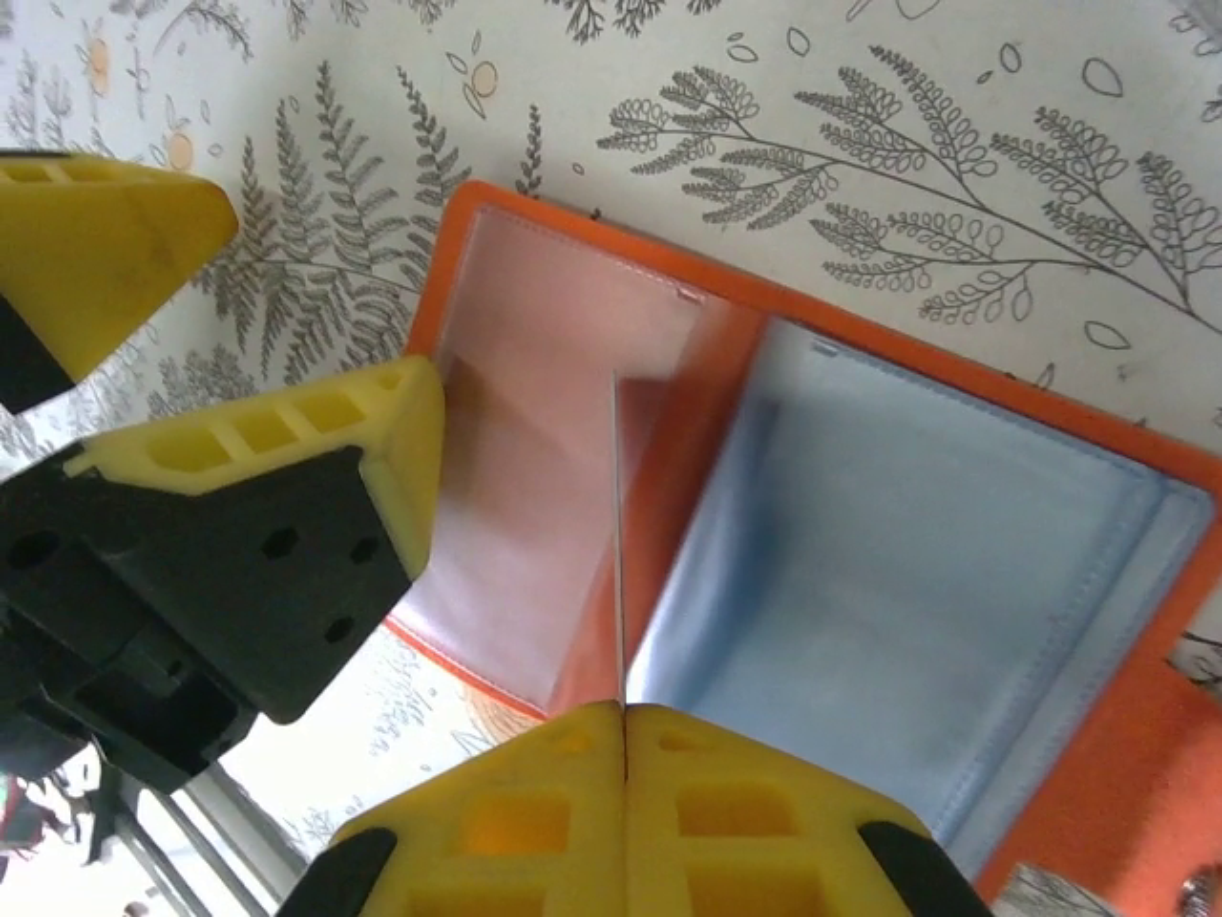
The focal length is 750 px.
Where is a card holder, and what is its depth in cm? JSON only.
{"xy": [898, 554], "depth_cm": 12.1}
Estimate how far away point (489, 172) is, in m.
0.168
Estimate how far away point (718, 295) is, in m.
0.131
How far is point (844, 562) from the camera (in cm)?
12.5
